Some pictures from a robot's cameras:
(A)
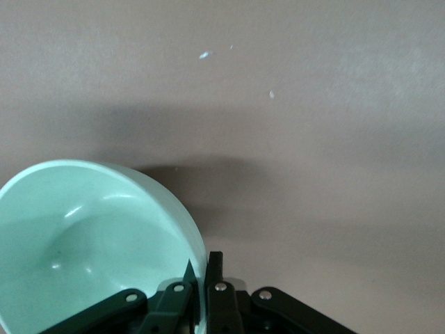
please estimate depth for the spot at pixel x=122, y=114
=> 218 mm.
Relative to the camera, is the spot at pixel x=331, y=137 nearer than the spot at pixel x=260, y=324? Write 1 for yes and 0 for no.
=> 0
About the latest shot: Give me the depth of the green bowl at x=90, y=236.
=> 199 mm.
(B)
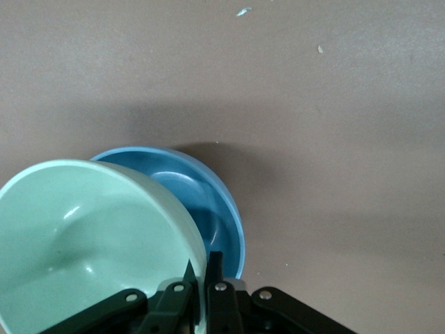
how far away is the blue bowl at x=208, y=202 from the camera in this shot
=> 210 mm.
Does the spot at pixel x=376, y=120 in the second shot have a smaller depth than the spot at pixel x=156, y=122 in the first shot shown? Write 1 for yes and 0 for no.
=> 1
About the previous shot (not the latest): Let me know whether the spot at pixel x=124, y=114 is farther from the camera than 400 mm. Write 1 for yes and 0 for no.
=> 0
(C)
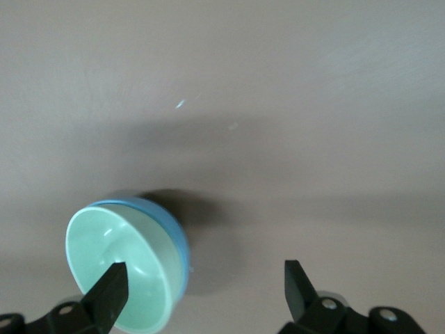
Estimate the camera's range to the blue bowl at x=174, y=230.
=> 273 mm.
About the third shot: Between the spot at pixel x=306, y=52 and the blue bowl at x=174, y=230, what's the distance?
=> 211 mm.
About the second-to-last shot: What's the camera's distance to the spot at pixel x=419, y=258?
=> 206 mm.
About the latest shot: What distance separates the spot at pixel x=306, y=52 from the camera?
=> 240 mm.
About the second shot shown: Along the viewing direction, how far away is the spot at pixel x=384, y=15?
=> 166 mm.
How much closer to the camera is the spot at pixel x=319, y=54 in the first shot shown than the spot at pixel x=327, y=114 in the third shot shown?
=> 60 mm.
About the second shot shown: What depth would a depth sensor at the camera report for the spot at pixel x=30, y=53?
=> 216 mm.
